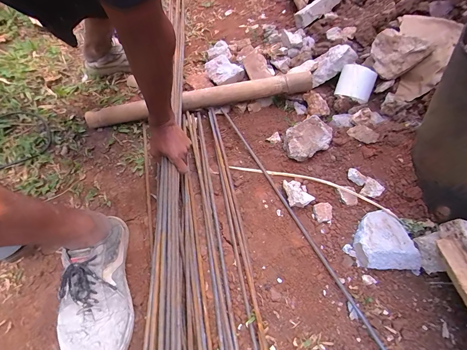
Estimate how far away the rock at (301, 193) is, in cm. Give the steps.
Edges: (287, 198), (315, 198)
Physical size ≈ 5.9 cm
Size in the image = 315 - 287 = 28 px
Focal length ≈ 270 px
Distance = focal length · physical size / size in the image = 270 · 5.9 / 28 = 56.9 cm
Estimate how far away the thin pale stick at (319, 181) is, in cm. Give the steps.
Edges: (228, 166), (398, 218)
Physical size ≈ 38.6 cm
Size in the image = √((398 - 228)² + (218 - 166)²) = 178 px
Distance = focal length · physical size / size in the image = 270 · 38.6 / 178 = 58.6 cm
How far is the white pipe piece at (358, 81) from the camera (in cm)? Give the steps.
Edges: (362, 65), (351, 98)
Physical size ≈ 8.7 cm
Size in the image = √((362 - 351)² + (98 - 65)²) = 35 px
Distance = focal length · physical size / size in the image = 270 · 8.7 / 35 = 67.1 cm
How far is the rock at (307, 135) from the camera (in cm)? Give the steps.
Edges: (284, 151), (331, 127)
Physical size ≈ 12.1 cm
Size in the image = √((331 - 284)² + (151 - 127)²) = 53 px
Distance = focal length · physical size / size in the image = 270 · 12.1 / 53 = 61.6 cm
